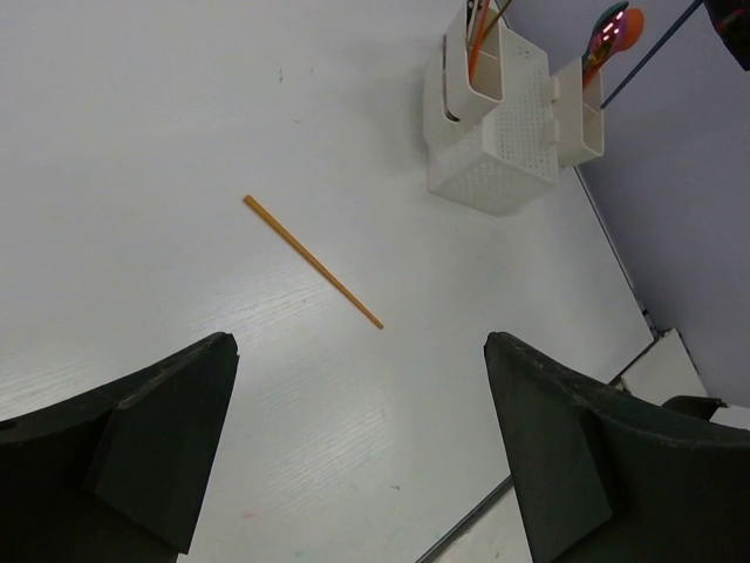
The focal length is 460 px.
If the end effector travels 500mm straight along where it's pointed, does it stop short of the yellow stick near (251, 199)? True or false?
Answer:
false
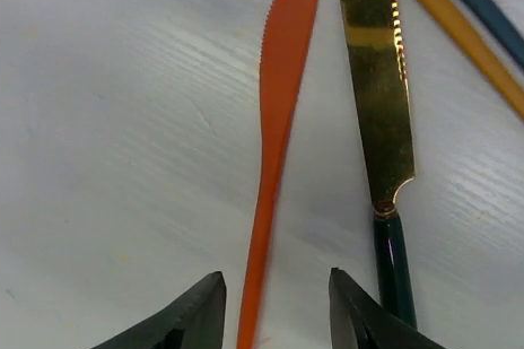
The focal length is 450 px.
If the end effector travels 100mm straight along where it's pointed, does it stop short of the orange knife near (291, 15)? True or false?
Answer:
false
